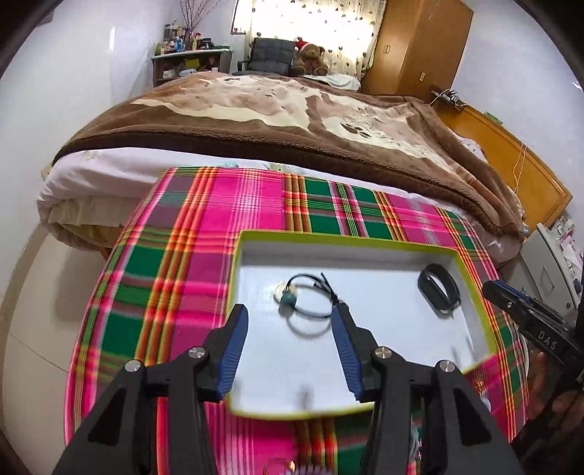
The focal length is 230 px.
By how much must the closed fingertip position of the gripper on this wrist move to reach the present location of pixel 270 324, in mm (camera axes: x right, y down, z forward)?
(-14, 25, 48)

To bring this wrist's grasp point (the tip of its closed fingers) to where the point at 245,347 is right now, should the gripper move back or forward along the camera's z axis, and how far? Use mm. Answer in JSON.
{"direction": "forward", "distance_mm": 32}

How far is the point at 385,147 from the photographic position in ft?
2.198

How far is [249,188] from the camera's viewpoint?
0.285m

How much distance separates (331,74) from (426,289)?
244.2 centimetres

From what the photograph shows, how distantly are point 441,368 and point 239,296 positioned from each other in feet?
0.536

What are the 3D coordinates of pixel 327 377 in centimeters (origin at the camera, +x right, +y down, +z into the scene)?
(3.1, 9.9, 15.6)

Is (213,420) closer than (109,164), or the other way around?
(213,420)

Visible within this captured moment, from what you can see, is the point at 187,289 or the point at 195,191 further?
the point at 195,191

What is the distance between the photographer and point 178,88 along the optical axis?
26.63 inches

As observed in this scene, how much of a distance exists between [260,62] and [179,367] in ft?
8.153

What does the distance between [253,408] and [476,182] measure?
101.6cm

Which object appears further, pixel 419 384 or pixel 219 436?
pixel 219 436

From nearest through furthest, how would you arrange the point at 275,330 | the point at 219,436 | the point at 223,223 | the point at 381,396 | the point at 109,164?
the point at 381,396 → the point at 219,436 → the point at 275,330 → the point at 223,223 → the point at 109,164

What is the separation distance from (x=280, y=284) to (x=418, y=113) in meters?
1.654

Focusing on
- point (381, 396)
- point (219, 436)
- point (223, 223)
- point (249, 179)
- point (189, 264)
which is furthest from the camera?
point (249, 179)

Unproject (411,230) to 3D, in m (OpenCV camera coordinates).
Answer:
(0.181, -0.031, 0.296)

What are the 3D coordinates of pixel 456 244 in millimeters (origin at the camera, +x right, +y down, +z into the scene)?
(282, -12, 299)

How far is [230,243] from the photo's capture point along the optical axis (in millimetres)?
225

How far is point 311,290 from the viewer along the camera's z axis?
0.672 ft

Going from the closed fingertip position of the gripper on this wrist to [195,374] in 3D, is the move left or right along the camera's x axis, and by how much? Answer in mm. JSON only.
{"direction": "left", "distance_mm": 32}

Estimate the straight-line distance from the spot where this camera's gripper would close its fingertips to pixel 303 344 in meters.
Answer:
0.059

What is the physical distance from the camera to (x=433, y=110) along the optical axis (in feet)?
4.042

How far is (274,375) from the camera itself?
5.97 inches

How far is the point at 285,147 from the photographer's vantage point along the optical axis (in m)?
0.415

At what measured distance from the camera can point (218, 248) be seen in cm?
21.9

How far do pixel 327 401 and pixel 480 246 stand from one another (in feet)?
1.311
